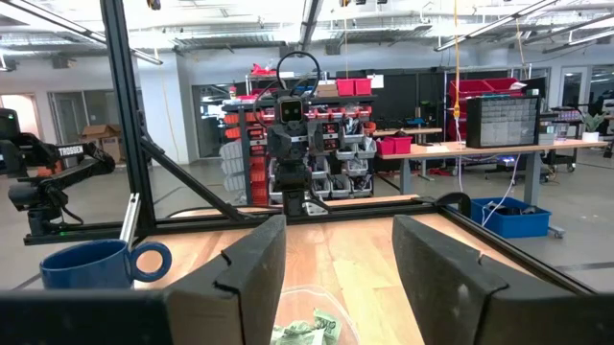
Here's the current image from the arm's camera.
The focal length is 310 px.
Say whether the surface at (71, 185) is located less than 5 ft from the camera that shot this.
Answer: yes
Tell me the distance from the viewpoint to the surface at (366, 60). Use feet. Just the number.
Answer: 17.2
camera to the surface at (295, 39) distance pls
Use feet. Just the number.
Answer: 17.3
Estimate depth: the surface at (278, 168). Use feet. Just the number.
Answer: 2.4
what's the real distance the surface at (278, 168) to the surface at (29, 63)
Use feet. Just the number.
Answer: 20.8
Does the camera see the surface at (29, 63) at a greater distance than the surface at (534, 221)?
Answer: yes
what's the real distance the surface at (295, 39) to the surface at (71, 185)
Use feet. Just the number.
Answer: 16.7
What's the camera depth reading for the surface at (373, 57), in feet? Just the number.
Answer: 17.2
